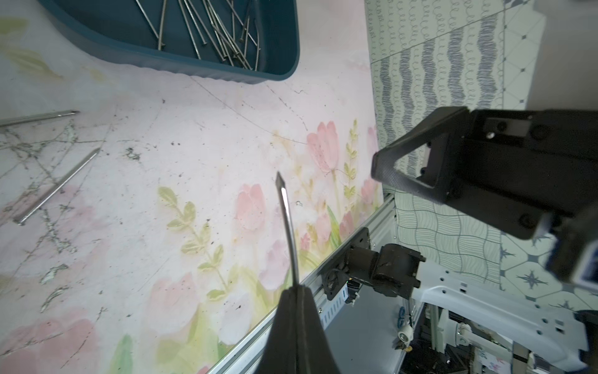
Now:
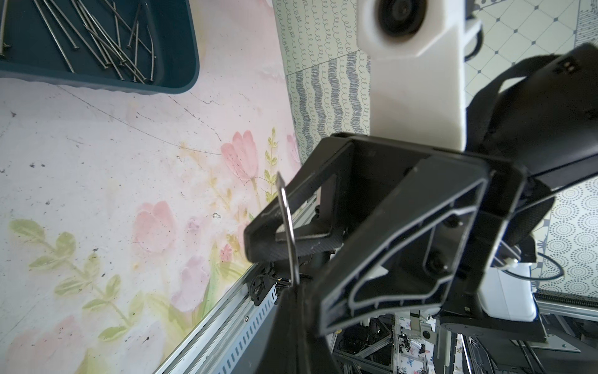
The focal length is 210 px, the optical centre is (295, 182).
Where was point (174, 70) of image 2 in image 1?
[275, 60]
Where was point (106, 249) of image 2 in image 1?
[215, 220]
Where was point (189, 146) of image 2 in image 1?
[280, 134]
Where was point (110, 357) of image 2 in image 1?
[213, 314]
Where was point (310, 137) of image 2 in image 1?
[392, 131]
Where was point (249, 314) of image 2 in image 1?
[322, 307]
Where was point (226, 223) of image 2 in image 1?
[307, 212]
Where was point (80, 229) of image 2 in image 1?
[199, 201]
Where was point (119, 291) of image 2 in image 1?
[222, 260]
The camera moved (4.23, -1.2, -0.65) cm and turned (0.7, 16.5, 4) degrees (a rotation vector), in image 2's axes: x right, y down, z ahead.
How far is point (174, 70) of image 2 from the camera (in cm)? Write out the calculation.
In image 1: (275, 60)
Lens distortion: small, but non-square pixels can throw off triangulation
Depth ~ 29.0 cm
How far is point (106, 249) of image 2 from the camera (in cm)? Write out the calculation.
In image 1: (215, 220)
Lens distortion: small
Without the rotation = (215, 220) rotated by (-0.7, -16.5, -4) degrees = (138, 238)
Shift in x = 138 - 106 = 32 px
Pixels from centre = 138 - 295 = -157 px
Depth = (focal length * move right - pixels from centre * move ahead) / shift = (210 * 4.23 - (-157) * (-0.65)) / 32 = (888.3 - 102.05) / 32 = 786.25 / 32 = 24.6 cm
